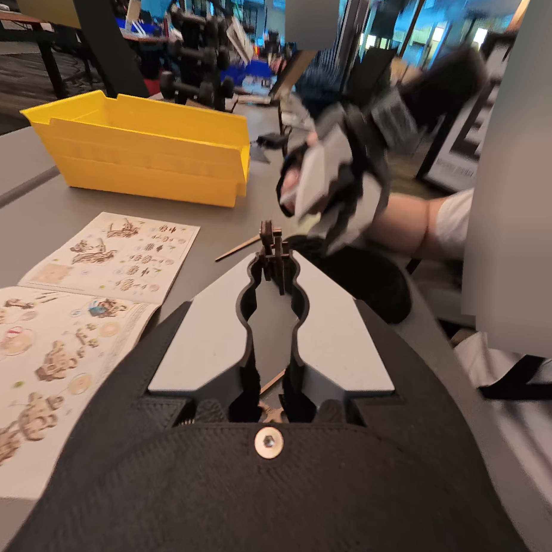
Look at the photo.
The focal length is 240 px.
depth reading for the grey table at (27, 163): 0.42 m.
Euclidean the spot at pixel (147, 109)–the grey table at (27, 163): 0.23 m.
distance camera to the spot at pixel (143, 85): 1.15 m.
